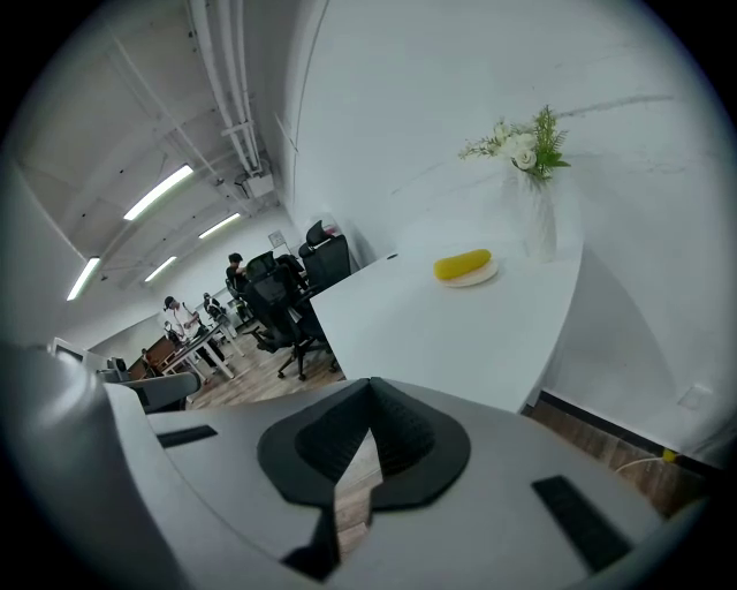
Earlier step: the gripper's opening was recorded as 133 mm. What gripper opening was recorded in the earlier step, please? The recorded gripper opening was 133 mm.
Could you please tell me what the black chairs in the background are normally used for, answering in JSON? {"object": "office chair", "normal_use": "sitting at a desk or table"}
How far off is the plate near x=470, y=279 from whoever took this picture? About 1.3 ft from the camera.
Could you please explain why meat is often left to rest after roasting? Resting lets the juices settle back through the meat, so less is lost when it is carved.
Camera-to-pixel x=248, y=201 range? It's about 12.0 ft away.
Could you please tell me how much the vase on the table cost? I'm afraid the photo can't show what the vase cost.
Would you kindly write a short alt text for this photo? A fisheye view from a gripper shows a white table with a yellow item on a plate and flowers in a vase, with an office in the background.
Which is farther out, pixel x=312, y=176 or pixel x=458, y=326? Pixel x=312, y=176 is further.
